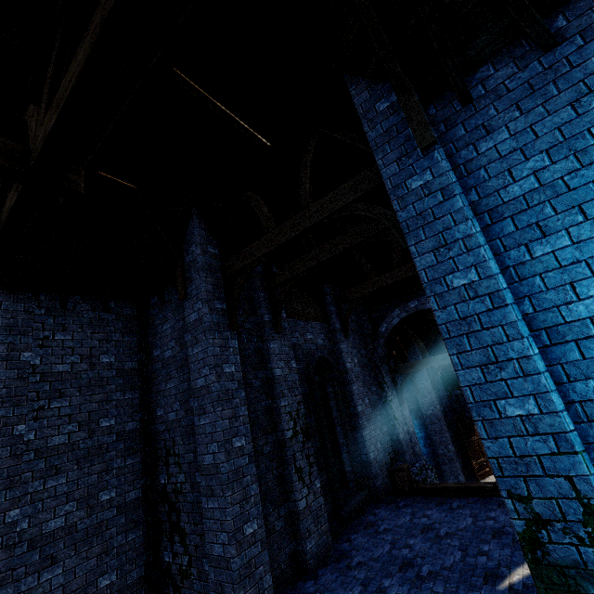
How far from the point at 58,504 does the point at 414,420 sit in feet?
56.0

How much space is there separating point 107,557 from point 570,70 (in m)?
11.3

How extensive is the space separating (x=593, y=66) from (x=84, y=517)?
11.1 m

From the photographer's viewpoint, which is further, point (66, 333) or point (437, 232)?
point (66, 333)

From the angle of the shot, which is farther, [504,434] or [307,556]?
[307,556]

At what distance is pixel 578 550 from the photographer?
2.70 m

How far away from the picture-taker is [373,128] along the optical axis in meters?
4.61

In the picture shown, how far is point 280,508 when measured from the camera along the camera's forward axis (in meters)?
6.60

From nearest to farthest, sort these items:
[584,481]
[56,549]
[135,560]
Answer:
[584,481] < [56,549] < [135,560]

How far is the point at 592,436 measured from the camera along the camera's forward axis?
116 inches

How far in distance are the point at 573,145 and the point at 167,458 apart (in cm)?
922

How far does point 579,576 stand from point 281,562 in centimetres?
539

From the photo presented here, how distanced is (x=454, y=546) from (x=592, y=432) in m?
4.99

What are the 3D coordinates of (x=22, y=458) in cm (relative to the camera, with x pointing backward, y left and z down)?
(-589, 544, 321)

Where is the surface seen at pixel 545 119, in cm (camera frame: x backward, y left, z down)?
(-353, -295, -211)

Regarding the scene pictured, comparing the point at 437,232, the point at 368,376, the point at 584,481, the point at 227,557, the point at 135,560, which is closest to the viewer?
the point at 584,481

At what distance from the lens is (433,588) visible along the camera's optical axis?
5.08 metres

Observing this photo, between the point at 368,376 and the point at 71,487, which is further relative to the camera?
the point at 368,376

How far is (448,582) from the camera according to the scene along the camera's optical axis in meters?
5.15

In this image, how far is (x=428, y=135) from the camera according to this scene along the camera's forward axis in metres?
3.97

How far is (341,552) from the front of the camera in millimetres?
6855

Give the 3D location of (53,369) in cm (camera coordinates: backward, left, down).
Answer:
(-677, 556, 166)

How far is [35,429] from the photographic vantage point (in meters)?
6.20
